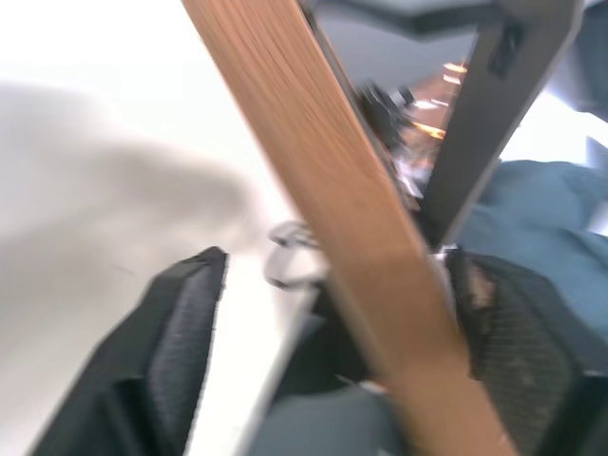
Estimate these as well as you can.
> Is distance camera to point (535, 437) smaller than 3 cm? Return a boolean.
false
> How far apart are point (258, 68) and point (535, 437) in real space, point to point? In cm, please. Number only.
9.1
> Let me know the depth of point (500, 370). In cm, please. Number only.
7.6
